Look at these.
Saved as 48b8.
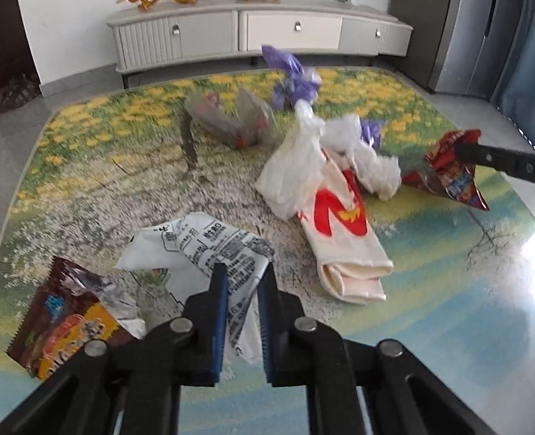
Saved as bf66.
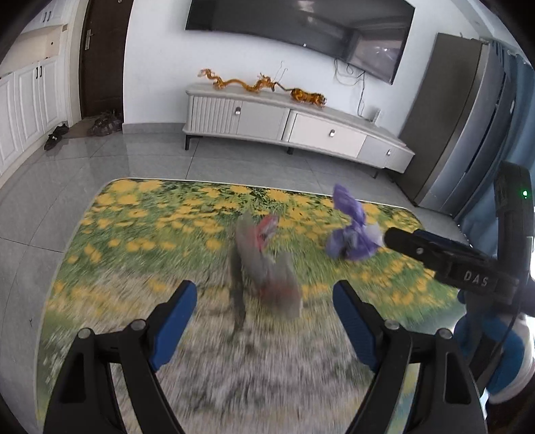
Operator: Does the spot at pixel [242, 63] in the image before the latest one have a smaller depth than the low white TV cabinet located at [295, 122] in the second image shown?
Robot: No
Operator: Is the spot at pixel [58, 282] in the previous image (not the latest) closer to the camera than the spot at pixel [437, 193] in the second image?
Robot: Yes
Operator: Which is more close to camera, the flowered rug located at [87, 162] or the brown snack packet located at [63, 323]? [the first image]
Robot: brown snack packet
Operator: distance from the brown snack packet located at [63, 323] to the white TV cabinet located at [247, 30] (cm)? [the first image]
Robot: 145.3
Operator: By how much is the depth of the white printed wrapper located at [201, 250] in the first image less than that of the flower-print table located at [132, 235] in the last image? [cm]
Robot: 6.5
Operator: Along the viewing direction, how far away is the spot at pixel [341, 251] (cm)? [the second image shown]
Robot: 23.7
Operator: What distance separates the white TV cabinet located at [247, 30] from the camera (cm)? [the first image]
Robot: 118.1
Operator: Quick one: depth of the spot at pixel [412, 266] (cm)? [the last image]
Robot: 25.8
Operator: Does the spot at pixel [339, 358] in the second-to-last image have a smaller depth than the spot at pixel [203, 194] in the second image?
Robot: Yes
